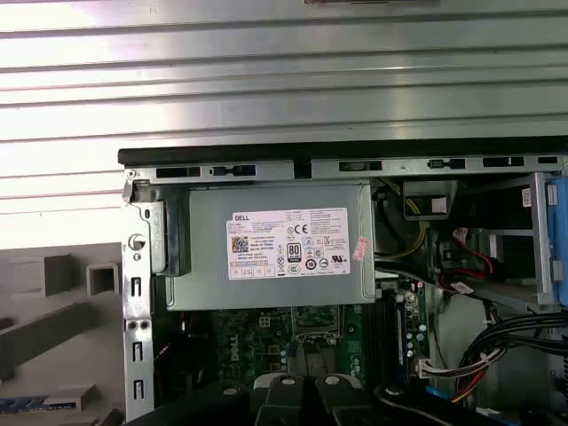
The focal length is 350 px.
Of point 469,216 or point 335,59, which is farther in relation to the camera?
point 335,59

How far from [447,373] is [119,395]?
1.086 feet

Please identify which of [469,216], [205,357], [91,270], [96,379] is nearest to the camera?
[205,357]

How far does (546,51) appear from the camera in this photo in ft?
1.31

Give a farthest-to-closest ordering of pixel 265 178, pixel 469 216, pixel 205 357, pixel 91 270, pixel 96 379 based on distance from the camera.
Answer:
pixel 96 379
pixel 91 270
pixel 469 216
pixel 205 357
pixel 265 178

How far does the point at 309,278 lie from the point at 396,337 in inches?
7.25

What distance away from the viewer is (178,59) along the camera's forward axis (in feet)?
1.27

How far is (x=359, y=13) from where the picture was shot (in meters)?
0.40

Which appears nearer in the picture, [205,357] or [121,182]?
[205,357]

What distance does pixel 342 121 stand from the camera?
39.0cm

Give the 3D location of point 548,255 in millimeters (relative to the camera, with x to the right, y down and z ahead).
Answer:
(169, 24, 221)

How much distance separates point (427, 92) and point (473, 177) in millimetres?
200

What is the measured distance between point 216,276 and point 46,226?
10.44 inches

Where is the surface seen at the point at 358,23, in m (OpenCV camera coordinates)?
(0.084, -0.220, 0.395)

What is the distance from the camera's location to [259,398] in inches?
4.18

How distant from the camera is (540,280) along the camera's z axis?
0.22 meters

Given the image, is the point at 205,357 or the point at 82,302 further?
the point at 82,302

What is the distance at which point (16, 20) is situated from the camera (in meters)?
0.38

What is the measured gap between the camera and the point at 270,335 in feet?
1.19

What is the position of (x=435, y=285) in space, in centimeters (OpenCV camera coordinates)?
(15.5, 7.0, 35.8)

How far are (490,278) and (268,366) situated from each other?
22.6 centimetres

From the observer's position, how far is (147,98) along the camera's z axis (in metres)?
0.38

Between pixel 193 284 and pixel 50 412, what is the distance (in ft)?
0.83
